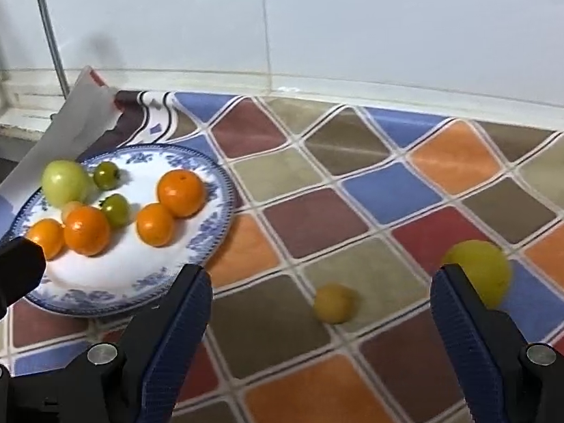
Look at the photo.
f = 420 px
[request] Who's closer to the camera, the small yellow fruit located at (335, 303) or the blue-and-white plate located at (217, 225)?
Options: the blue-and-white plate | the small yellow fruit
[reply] the small yellow fruit
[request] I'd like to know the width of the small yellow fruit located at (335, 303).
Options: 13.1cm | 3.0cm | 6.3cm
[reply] 3.0cm
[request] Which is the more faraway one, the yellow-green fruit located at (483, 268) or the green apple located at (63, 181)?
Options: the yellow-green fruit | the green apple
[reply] the green apple
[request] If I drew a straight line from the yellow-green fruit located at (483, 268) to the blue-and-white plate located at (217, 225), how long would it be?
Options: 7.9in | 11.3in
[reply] 7.9in
